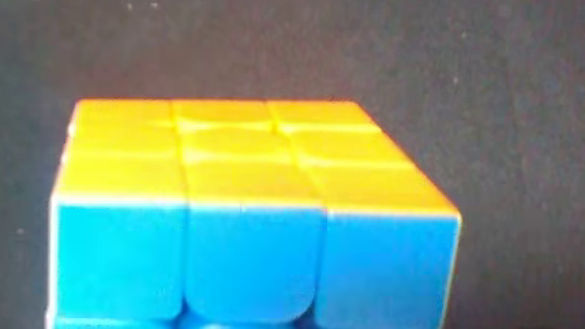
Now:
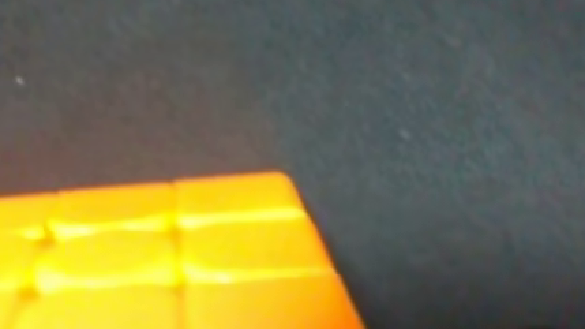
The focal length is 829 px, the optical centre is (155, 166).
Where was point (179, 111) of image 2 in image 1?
[279, 45]
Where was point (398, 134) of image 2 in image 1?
[449, 82]
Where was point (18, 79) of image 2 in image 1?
[153, 4]
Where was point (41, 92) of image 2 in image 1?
[171, 17]
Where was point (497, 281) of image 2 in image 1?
[505, 208]
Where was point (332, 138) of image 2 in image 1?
[396, 80]
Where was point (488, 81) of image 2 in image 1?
[526, 47]
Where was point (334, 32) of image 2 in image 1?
out of view
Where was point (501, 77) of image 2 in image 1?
[536, 45]
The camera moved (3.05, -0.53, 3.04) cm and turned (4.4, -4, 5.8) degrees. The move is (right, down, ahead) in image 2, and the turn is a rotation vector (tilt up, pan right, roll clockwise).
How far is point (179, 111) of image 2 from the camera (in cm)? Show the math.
In image 1: (279, 45)
Lens distortion: small
Without the rotation = (279, 45) rotated by (-4.4, 4, -5.8) degrees = (328, 93)
Shift in x = 328 - 179 = 149 px
Pixels from centre = 328 - 155 = 173 px
Depth = (focal length · move right - pixels from centre · move ahead) / shift = (829 · 3.05 - 173 · 3.04) / 149 = (2528.45 - 525.92) / 149 = 2002.53 / 149 = 13.4 cm
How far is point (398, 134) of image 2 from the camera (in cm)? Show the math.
In image 1: (449, 82)
Lens distortion: small
Without the rotation = (449, 82) rotated by (-4.4, 4, -5.8) degrees = (507, 112)
Shift in x = 507 - 398 = 109 px
Pixels from centre = 507 - 155 = 352 px
Depth = (focal length · move right - pixels from centre · move ahead) / shift = (829 · 3.05 - 352 · 3.04) / 109 = (2528.45 - 1070.08) / 109 = 1458.37 / 109 = 13.4 cm
